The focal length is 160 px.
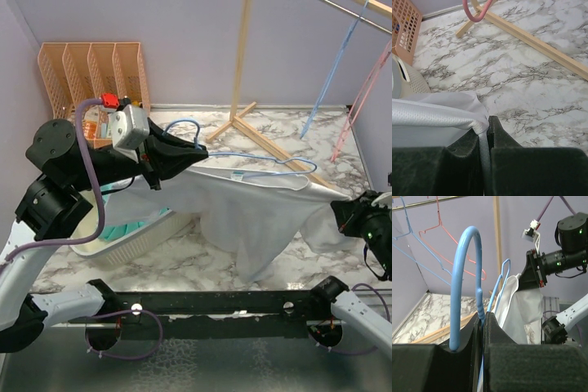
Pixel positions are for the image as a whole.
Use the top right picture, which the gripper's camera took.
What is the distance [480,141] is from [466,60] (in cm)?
55.3

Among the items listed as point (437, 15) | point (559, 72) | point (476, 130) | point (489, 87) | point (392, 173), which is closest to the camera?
point (392, 173)

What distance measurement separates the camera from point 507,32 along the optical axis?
59.0 centimetres

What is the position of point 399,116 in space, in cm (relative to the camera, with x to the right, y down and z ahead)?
(-5.8, 1.2, 10.4)

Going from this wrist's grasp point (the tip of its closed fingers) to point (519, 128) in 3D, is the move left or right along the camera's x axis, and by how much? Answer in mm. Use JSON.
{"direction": "right", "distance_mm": 86}

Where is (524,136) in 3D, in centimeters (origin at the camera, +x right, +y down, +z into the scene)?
(9.6, 10.9, 44.7)

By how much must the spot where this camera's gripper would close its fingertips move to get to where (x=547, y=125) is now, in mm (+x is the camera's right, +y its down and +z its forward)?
(160, 56, 286)

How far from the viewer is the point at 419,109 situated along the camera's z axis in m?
0.109

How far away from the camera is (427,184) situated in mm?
30

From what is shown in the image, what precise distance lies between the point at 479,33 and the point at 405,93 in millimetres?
361

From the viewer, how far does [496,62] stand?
1.845 ft

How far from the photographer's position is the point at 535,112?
0.459 m

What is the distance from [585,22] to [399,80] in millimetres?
585

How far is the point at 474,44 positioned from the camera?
0.627 metres

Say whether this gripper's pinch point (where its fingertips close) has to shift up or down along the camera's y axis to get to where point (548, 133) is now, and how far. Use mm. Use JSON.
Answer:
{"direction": "down", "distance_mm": 77}

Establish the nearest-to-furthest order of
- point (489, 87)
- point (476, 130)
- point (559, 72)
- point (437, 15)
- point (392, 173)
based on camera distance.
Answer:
1. point (392, 173)
2. point (476, 130)
3. point (559, 72)
4. point (489, 87)
5. point (437, 15)

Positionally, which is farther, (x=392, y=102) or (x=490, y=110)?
(x=490, y=110)

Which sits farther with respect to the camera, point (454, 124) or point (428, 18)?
point (428, 18)

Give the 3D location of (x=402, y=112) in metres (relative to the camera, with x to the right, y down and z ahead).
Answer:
(-0.057, 0.009, 0.105)

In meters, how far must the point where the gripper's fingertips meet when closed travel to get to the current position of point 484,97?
0.384

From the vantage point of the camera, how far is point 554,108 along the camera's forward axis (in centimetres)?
44.5

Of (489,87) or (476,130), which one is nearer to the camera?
(476,130)

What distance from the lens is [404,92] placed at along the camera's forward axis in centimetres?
44.5

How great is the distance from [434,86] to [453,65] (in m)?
0.107

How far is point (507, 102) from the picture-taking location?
1.637 feet

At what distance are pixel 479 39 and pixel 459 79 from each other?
17.4cm

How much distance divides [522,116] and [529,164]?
1.462 feet
